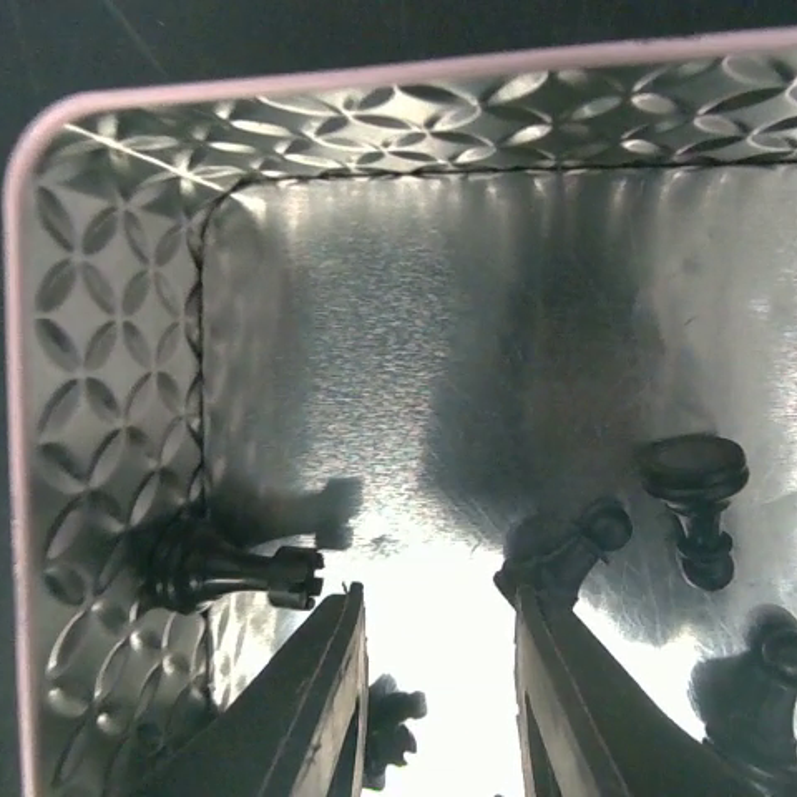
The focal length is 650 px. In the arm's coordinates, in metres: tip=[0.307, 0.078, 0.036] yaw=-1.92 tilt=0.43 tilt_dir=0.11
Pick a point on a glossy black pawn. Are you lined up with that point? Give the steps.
Glossy black pawn: pixel (696, 472)
Going straight down, the gripper lands at: (467, 569)
Error right in the image ≈ 0.038 m
Error up in the image ≈ 0.022 m
Image right, in the arm's axes = (cos(yaw), sin(yaw)) = (cos(-1.92), sin(-1.92)) = (-0.342, -0.940)
Image up, in the arm's axes = (-sin(yaw), cos(yaw)) = (0.940, -0.342)
Move = error right × image right + error up × image up = 0.038 × (-0.342, -0.940) + 0.022 × (0.940, -0.342) = (0.008, -0.043) m
Goal = tip + move = (0.307, 0.078) + (0.008, -0.043) = (0.315, 0.035) m
Length of the move = √(0.008² + (-0.043)²) = 0.044 m
Lined up (within 0.02 m)? 0.044 ≥ 0.02, so no
